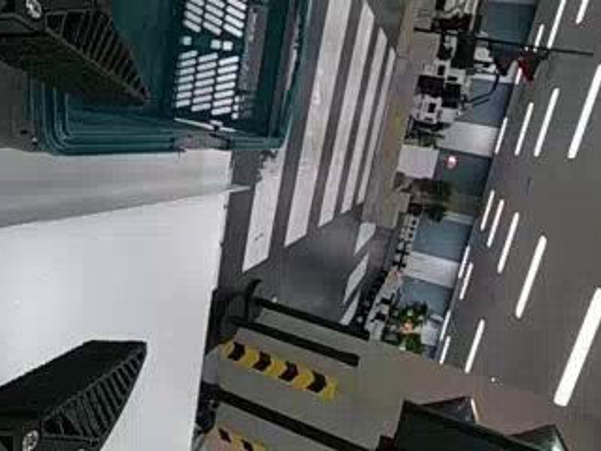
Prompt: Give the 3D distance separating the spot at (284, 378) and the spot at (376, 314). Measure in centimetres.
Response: 791

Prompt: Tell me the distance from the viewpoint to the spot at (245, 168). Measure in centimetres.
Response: 241

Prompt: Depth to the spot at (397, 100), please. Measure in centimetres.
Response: 674

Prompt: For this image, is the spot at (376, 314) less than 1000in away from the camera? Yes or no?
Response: Yes

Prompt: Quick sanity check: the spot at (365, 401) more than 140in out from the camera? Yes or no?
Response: No

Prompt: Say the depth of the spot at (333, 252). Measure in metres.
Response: 5.28

